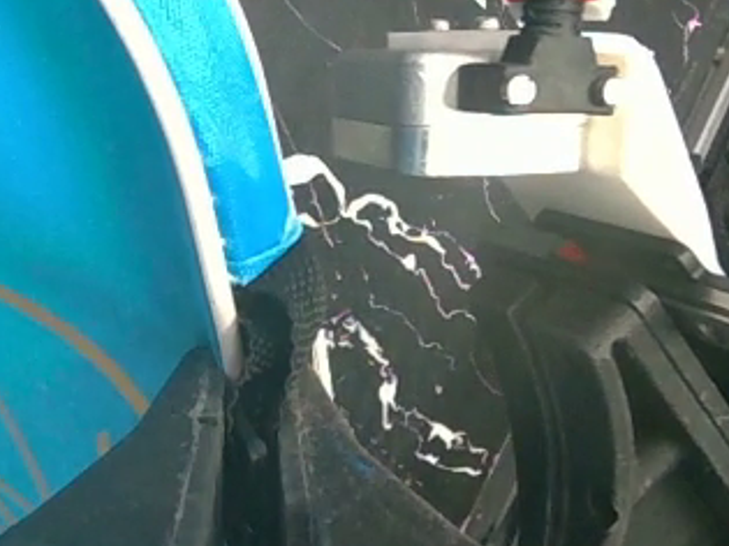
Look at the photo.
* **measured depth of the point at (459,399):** 461 millimetres
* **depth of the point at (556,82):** 184 millimetres
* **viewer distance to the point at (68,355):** 156 millimetres
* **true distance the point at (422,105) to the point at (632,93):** 39 millimetres
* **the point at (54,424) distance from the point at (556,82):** 107 millimetres
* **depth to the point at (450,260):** 452 millimetres
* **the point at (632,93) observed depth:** 188 millimetres
